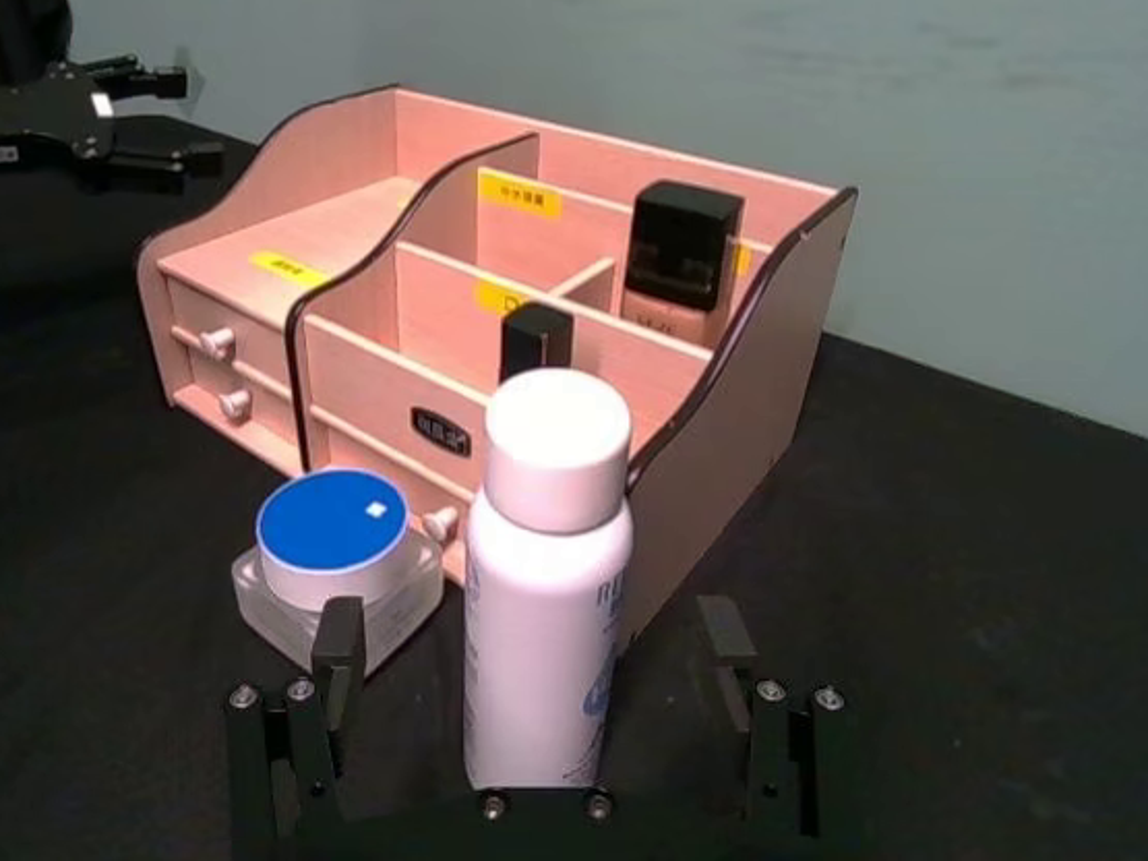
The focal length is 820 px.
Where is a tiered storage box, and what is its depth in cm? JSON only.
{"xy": [278, 218], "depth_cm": 45.1}
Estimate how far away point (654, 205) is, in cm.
30.9
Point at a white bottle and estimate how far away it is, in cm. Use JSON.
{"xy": [545, 592], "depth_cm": 19.7}
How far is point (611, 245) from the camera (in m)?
0.37
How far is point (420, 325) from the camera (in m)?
0.38
